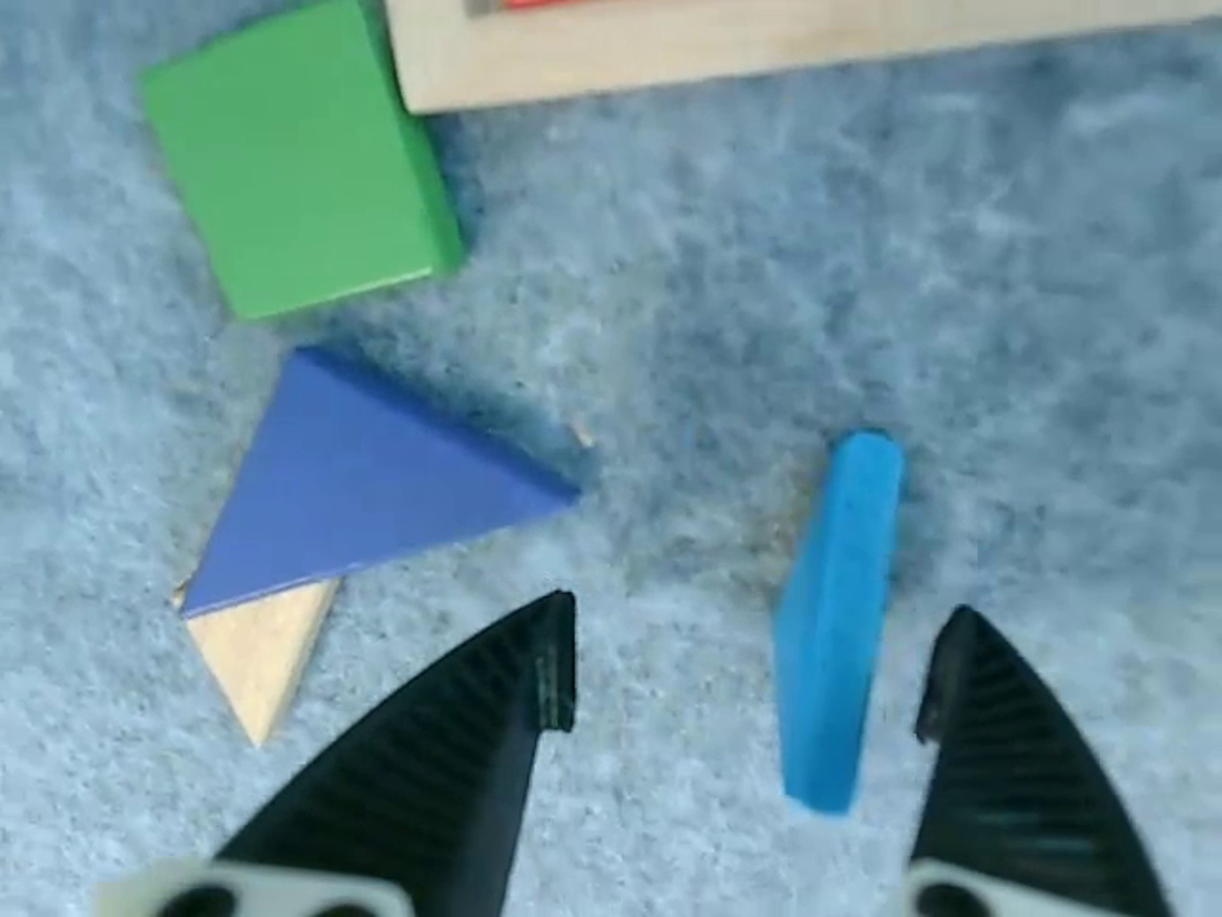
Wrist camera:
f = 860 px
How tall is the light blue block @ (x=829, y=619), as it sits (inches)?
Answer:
1.3in
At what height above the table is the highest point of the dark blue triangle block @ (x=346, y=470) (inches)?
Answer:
0.6in
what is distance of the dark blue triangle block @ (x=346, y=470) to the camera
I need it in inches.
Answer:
5.0in
